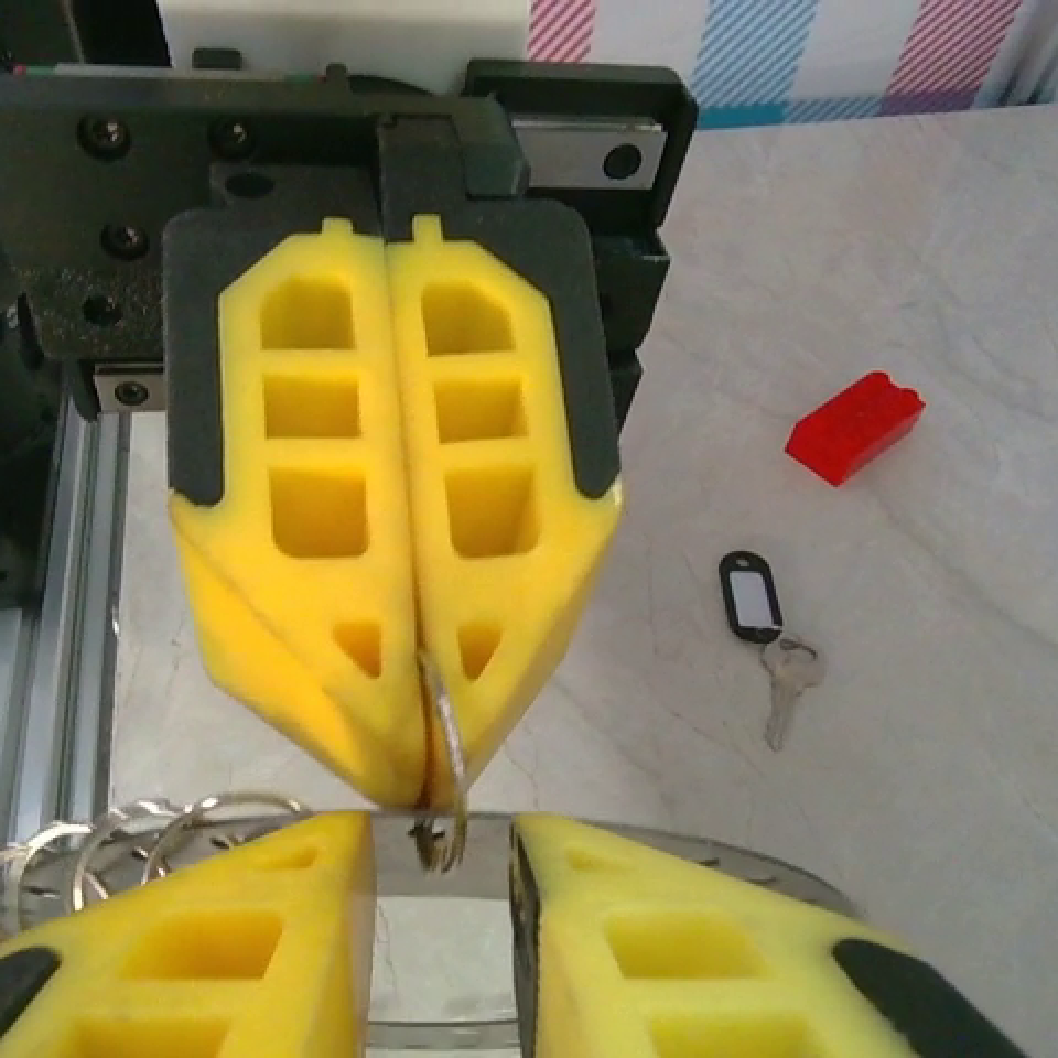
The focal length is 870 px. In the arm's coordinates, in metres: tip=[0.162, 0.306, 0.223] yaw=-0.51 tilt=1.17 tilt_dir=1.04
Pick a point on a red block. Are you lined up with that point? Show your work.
Red block: at (873, 413)
Going straight down, the gripper lands at: (444, 858)
Gap right in the picture ~ 0.219 m
Gap up in the picture ~ 0.283 m
Picture right, in the arm's axes = (cos(yaw), sin(yaw)) = (cos(-0.51), sin(-0.51)) = (0.873, -0.488)
Picture up, in the arm's axes = (-sin(yaw), cos(yaw)) = (0.488, 0.873)
Move = gap right * picture right + gap up * picture up = 0.219 * (0.873, -0.488) + 0.283 * (0.488, 0.873) = (0.329, 0.140) m
Target = tip + move = (0.162, 0.306) + (0.329, 0.140) = (0.491, 0.446) m
Distance to move = sqrt(0.329**2 + 0.140**2) = 0.358 m
Lined up (within 0.02 m)? 0.358 >= 0.02, so no
